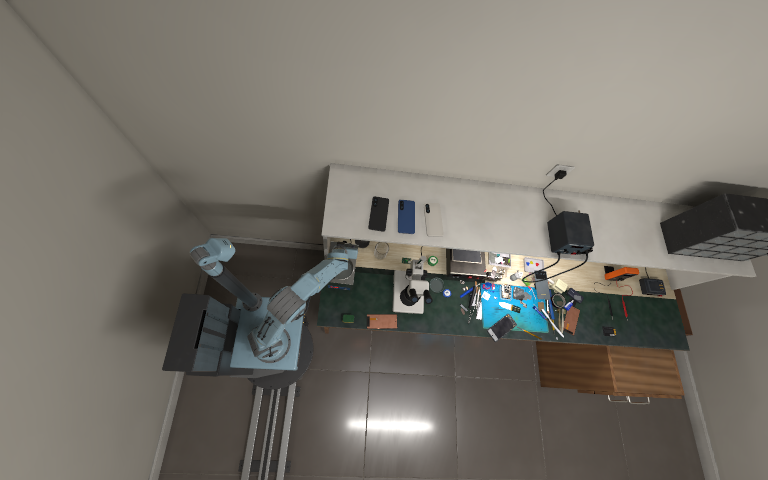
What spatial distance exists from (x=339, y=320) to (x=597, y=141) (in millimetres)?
1353

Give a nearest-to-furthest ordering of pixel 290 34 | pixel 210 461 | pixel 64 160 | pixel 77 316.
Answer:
1. pixel 290 34
2. pixel 64 160
3. pixel 77 316
4. pixel 210 461

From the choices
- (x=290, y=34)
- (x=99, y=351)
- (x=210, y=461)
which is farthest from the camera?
(x=210, y=461)

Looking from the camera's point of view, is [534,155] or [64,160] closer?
[64,160]

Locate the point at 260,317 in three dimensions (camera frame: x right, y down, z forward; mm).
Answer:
(-581, 364, 1608)

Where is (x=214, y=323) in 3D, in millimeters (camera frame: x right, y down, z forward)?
(-649, 320, 1308)

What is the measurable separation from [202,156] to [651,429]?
336.7 centimetres

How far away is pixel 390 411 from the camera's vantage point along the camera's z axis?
7.419 feet

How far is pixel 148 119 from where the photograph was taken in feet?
4.319

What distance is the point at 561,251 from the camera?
1.490 metres

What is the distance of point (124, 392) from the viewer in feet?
5.215

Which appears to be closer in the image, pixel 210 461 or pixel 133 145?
pixel 133 145

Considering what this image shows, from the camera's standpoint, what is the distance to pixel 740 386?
7.349ft

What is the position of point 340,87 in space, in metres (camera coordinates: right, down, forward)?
(-0.143, -0.501, 1.123)

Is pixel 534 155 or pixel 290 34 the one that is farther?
pixel 534 155

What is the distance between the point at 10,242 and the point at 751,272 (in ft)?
9.515

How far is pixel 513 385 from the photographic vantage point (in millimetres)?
2433

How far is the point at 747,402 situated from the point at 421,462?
212.7cm

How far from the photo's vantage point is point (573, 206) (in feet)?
5.330

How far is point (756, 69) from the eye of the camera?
38.87 inches

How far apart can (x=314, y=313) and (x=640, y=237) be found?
1957mm

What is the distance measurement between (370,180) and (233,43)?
719 mm

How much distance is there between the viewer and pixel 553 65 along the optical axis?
1.007 meters
